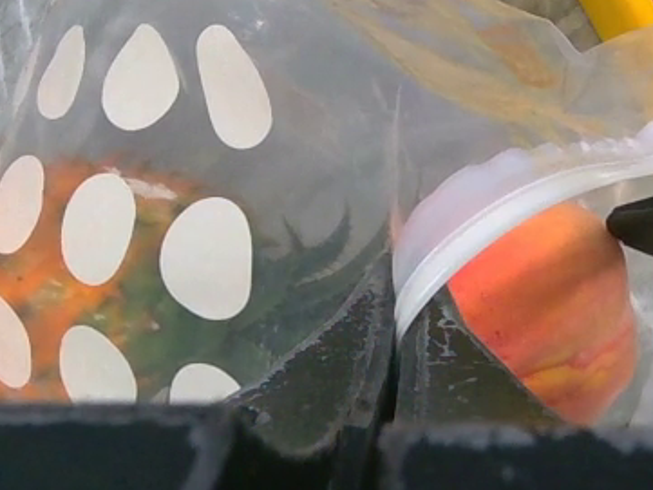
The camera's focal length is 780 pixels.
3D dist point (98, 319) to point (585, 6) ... 29cm
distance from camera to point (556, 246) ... 20cm
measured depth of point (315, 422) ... 8cm
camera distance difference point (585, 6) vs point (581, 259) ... 17cm
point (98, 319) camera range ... 22cm
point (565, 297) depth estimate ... 20cm
